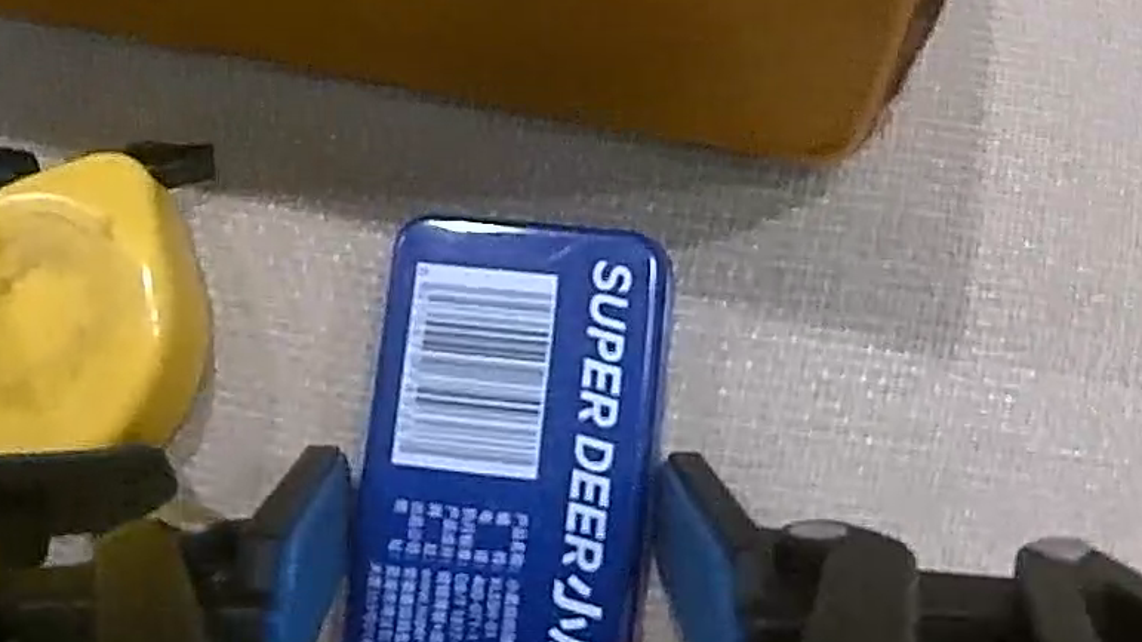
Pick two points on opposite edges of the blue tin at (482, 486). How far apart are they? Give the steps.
Physical size: about 3.3 cm
Endpoints: (363, 473), (647, 506)
Size in pixels = sqrt((647 - 363)^2 + (506 - 473)^2) = 286 px
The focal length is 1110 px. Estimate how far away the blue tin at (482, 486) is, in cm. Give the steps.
Distance = focal length * physical size / size in pixels = 1110 * 3.3 / 286 = 12.8 cm
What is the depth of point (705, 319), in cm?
15.3
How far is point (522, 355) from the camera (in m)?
0.128
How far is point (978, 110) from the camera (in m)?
0.162
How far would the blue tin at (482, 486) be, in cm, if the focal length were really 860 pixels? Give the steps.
Distance = focal length * physical size / size in pixels = 860 * 3.3 / 286 = 9.9 cm
